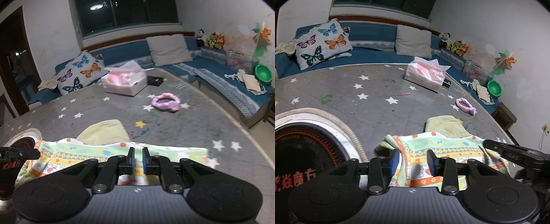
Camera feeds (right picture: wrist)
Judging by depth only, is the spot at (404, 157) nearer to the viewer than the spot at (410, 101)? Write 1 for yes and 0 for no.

1

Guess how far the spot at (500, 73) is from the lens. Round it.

59 inches.

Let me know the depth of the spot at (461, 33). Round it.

About 72 inches from the camera.

